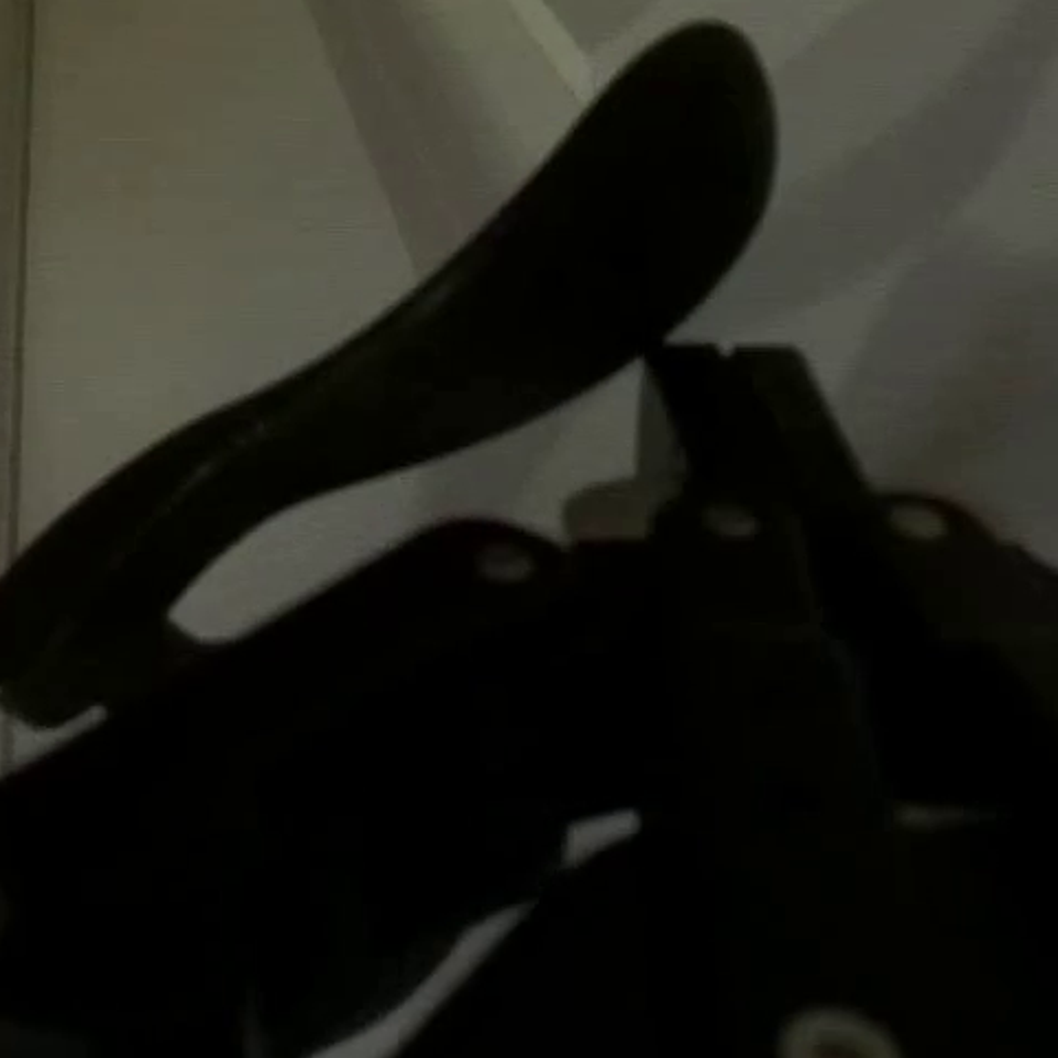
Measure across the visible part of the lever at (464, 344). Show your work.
Actual span ≈ 10.8 cm
Edges: (5, 709), (773, 99)
Apparent span = √((773 - 5)² + (709 - 99)²) = 981 px
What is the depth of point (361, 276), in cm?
31.4
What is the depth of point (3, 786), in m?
0.096
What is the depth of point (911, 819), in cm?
9.7
